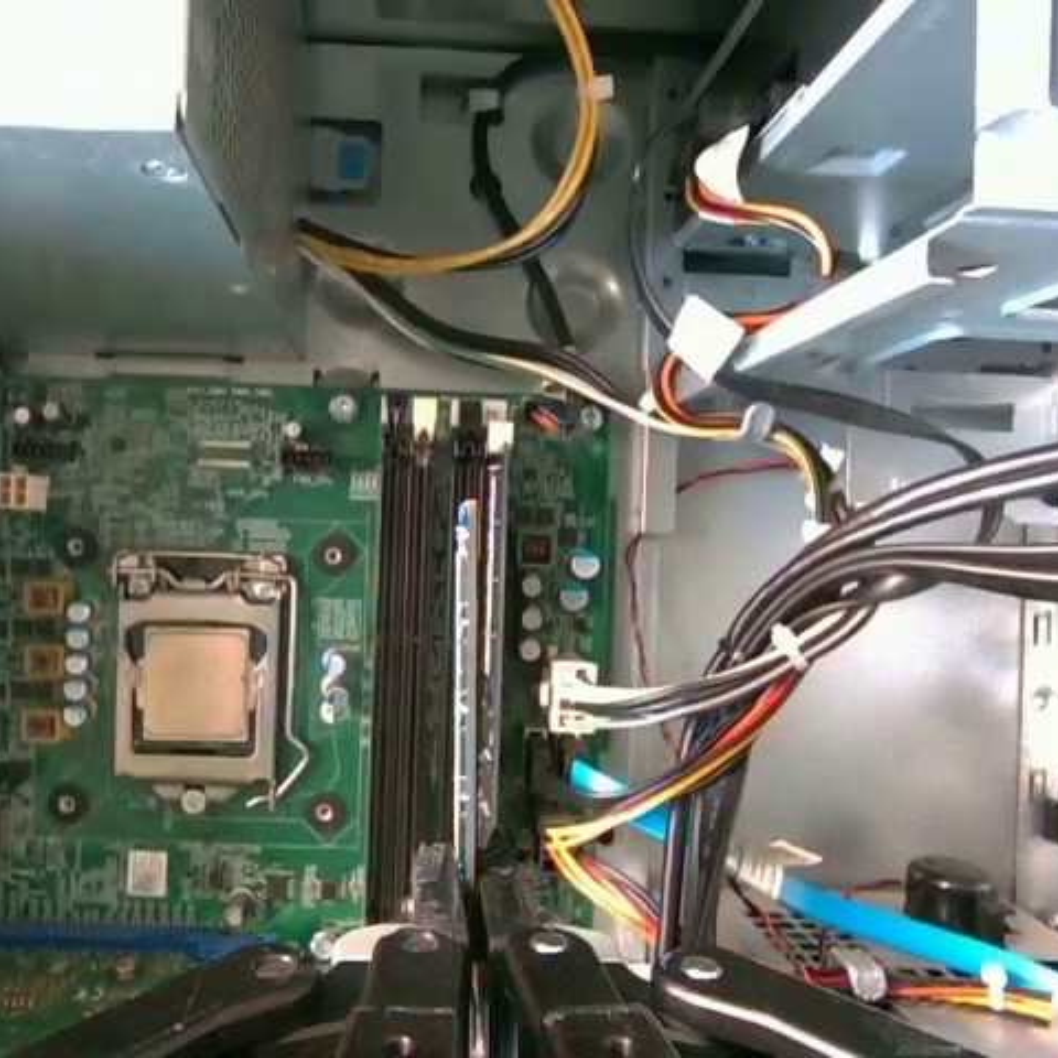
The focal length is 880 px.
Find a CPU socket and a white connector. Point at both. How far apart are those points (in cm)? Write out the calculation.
CPU socket: at (208, 629), depth ≈ 25.3 cm
White connector: at (565, 677), depth ≈ 23.5 cm
Offset across the image ≈ 10.1 cm
Depth offset = 25.3 − 23.5 = 1.8 cm
Distance = √(offset across the image² + depth offset²) = √(10.1² + 1.8²) = 10.3 cm
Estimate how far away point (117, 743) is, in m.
0.250
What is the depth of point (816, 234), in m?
0.185
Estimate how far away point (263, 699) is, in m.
0.253
